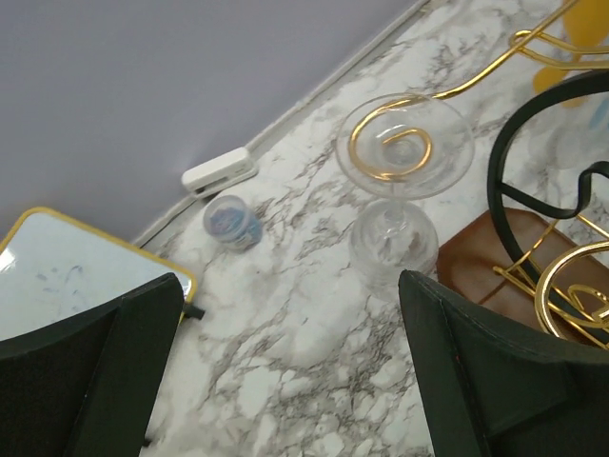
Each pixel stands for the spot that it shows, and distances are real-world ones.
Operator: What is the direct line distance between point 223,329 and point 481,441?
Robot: Approximately 40.2 cm
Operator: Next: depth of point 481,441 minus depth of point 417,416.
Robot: Approximately -28.1 cm
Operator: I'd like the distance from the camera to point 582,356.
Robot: Approximately 6.3 cm
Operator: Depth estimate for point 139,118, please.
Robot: Approximately 44.4 cm
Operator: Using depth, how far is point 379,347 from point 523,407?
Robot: Approximately 34.8 cm
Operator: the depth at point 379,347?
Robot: Approximately 40.1 cm
